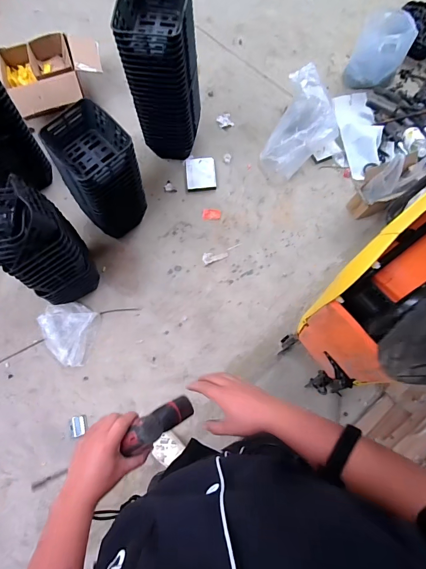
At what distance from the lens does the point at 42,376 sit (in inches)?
60.11

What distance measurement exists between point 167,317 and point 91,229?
718 mm

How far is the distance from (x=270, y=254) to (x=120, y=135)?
98.7 cm

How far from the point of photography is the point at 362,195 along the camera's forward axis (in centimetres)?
183.1

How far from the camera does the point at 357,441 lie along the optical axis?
42.0 cm

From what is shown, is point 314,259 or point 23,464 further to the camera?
point 314,259

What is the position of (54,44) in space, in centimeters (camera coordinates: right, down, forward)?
(-106.1, -158.4, 224.6)

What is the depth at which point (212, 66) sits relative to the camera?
8.140 feet

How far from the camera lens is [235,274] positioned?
1.81 m

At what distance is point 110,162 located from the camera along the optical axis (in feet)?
4.63

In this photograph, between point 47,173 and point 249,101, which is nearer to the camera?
point 47,173

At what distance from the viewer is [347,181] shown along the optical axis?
2.06 m

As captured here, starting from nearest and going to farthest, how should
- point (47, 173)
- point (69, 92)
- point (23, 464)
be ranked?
point (23, 464), point (47, 173), point (69, 92)

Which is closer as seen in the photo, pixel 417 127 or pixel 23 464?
pixel 23 464

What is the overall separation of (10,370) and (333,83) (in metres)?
2.80

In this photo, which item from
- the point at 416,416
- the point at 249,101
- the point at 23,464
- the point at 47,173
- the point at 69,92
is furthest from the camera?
the point at 249,101

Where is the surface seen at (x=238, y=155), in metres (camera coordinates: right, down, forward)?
(0.151, -0.799, 2.144)

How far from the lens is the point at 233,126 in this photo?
2.21m

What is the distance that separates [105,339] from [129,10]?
4.874ft

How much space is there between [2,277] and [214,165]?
1.37 m

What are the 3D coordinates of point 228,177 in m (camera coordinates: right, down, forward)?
(0.086, -0.633, 2.022)

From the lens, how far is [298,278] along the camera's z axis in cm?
188.1

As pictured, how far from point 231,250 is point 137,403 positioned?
961mm
